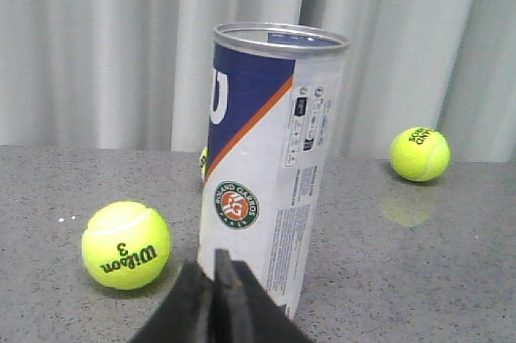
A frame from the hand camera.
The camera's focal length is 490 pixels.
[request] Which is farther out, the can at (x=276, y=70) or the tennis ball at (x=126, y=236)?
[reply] the tennis ball
